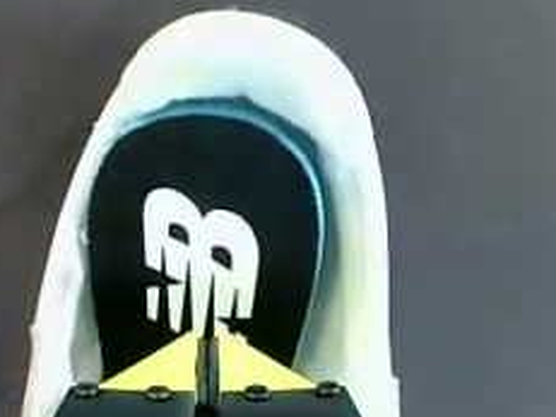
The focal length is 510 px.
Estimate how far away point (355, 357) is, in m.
0.109
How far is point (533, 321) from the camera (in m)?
0.191
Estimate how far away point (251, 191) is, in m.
0.113
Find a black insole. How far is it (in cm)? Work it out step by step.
Position in the image: (205, 220)
Edges: (87, 244), (324, 228)
Size in pixels = sqrt((324 - 87)^2 + (244 - 228)^2) = 238 px
Real size: about 5.8 cm
Depth = focal length * real size / size in pixels = 510 * 5.8 / 238 = 12.4 cm
